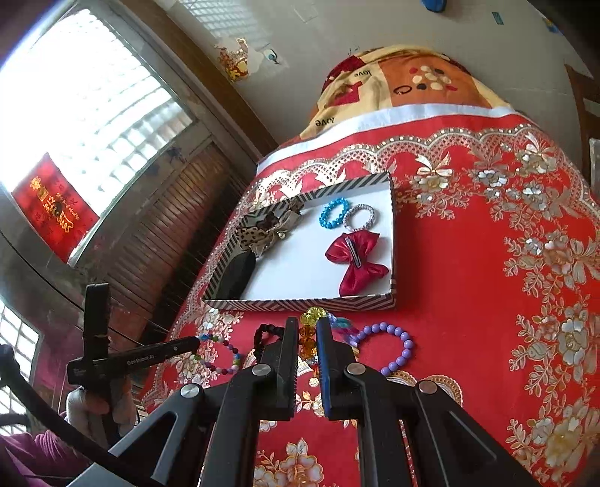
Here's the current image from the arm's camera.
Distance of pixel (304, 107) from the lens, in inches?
Around 29.2 inches.
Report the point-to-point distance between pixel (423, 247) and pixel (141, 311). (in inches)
They're about 27.1 inches apart.
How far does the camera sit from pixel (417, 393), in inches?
I'd estimate 2.5 inches.
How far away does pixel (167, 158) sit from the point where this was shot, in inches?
Roughly 22.8 inches from the viewpoint.
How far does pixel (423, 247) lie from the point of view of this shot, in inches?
The camera is 10.6 inches from pixel (423, 247).
